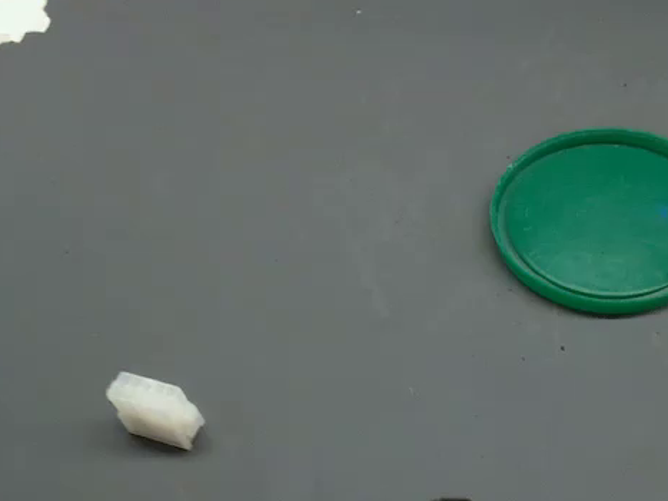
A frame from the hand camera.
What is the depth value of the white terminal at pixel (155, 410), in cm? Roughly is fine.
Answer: 28cm
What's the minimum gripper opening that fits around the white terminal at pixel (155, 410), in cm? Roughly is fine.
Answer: 2cm
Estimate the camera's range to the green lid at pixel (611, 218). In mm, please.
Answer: 329mm
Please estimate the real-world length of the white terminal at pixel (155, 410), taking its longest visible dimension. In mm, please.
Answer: 33mm
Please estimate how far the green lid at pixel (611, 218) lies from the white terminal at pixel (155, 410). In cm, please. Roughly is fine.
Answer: 18cm
